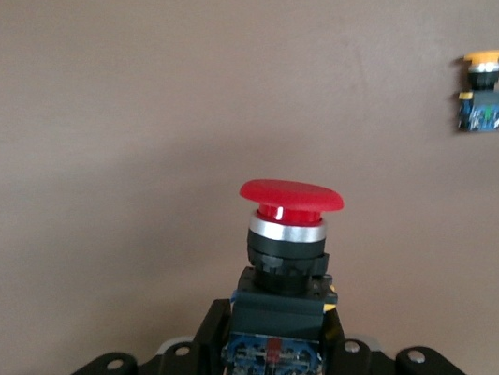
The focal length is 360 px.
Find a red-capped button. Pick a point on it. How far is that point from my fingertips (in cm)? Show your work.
Where the fingertips would meet: at (273, 317), depth ≈ 16.4 cm
Red-capped button: at (287, 202), depth ≈ 12.6 cm
Ahead = object depth - fingertip depth = 12.6 - 16.4 = -3.8 cm
Right of the fingertips ≈ 0.8 cm
Down from the fingertips ≈ -5.4 cm
Straight-line distance = √(ahead² + right² + down²) = √((-3.8)² + 0.8² + (-5.4)²) = 6.7 cm
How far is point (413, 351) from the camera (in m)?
0.109
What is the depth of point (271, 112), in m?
0.377
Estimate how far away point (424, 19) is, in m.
0.363
